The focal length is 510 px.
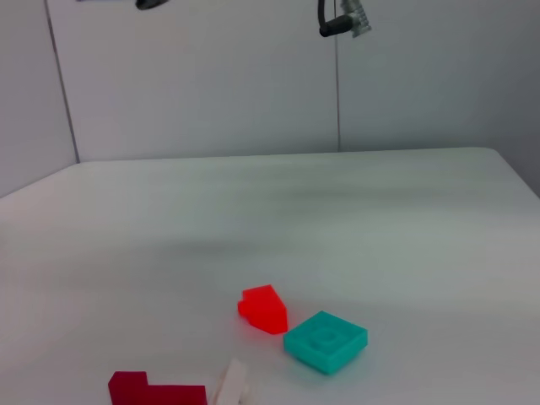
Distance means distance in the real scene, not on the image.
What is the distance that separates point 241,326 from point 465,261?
0.549 ft

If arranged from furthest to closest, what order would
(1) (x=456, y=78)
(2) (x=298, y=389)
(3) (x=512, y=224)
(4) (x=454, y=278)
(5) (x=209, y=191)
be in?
(1) (x=456, y=78) > (5) (x=209, y=191) > (3) (x=512, y=224) > (4) (x=454, y=278) > (2) (x=298, y=389)

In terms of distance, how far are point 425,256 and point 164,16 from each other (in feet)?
1.658

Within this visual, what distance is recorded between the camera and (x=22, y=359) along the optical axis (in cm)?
29.6

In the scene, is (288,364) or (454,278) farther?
(454,278)

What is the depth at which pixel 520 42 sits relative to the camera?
2.144 ft

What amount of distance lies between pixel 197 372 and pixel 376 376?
92 millimetres

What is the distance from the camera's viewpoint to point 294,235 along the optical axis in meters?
0.437

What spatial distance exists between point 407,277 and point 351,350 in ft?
0.345

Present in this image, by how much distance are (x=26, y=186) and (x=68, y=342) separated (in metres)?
0.431

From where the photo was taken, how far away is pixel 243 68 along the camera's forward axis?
71.3 cm

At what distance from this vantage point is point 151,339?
30.3cm

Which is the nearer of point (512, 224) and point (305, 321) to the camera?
point (305, 321)

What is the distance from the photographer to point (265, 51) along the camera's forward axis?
2.301ft

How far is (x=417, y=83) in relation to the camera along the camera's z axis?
0.689 meters

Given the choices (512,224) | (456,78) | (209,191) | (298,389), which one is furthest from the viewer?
(456,78)

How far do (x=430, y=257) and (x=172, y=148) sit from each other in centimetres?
48.4

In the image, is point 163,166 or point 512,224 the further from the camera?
point 163,166

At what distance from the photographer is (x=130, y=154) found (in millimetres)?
776

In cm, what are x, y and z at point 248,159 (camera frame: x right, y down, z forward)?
(-2.2, -6.4, 70.9)

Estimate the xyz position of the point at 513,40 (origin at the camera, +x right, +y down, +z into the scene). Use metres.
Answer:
(0.313, -0.208, 0.654)

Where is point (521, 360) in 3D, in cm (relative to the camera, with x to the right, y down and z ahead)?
(12.7, 7.6, 25.5)

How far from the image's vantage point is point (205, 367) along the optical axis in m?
0.274
